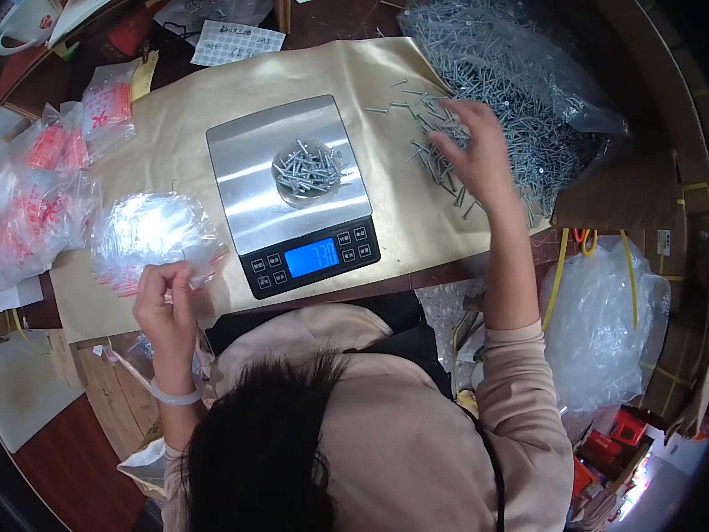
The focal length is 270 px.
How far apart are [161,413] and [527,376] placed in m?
0.438

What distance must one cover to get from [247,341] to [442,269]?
0.974ft

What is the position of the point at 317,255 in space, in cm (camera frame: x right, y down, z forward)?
(-4.3, -1.2, 32.2)

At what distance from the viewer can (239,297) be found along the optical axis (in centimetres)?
31.8

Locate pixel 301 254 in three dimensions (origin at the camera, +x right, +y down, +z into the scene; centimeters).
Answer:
(-6.2, -1.3, 31.6)

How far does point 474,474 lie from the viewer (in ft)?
0.519

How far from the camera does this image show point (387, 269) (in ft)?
1.162

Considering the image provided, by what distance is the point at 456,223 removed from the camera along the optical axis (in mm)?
369

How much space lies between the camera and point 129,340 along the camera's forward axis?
15.32 inches

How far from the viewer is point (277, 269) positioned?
31.1cm

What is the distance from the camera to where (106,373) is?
0.643 meters

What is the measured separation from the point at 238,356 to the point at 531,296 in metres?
0.394

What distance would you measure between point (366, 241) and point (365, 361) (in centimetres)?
14.3

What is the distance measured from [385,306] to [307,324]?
4.89 inches

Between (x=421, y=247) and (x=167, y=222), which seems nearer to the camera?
(x=167, y=222)

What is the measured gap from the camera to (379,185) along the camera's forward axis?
1.119ft

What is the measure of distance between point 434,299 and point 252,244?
0.769m

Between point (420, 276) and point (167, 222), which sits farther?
point (420, 276)

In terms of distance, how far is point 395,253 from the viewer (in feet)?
1.162

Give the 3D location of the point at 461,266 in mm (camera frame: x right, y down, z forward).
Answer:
(165, 1, 400)
